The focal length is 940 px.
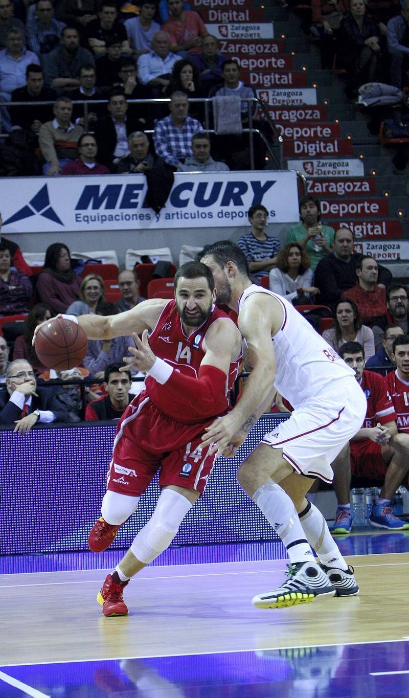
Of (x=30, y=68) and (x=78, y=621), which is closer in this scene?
(x=78, y=621)

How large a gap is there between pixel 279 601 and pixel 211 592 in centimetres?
119

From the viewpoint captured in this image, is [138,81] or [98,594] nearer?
[98,594]

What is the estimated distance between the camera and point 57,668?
3.41 meters

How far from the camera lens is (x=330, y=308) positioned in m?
10.0

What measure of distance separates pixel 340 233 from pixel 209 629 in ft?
23.8

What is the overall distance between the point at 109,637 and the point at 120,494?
2.94 feet

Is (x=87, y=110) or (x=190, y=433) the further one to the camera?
(x=87, y=110)

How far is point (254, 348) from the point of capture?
4.40 m

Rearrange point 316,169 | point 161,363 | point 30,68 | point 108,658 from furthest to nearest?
1. point 316,169
2. point 30,68
3. point 161,363
4. point 108,658

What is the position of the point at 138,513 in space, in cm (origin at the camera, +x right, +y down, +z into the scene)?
(-50, 124, 711)

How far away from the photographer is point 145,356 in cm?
404

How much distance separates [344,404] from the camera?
182 inches

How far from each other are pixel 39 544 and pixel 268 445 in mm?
3101

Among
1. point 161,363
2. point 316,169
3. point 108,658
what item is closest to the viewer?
point 108,658

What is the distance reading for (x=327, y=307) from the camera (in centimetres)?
978

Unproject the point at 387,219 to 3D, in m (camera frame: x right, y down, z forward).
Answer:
(2.71, -1.93, 13.94)

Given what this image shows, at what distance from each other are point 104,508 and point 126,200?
7.17 metres

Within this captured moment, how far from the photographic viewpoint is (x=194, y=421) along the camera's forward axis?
15.5 ft

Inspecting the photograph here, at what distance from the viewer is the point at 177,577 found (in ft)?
19.5

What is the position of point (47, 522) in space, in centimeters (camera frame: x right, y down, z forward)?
(-117, 129, 700)

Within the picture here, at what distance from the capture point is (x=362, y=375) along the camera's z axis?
313 inches

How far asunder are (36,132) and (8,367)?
5.39 m
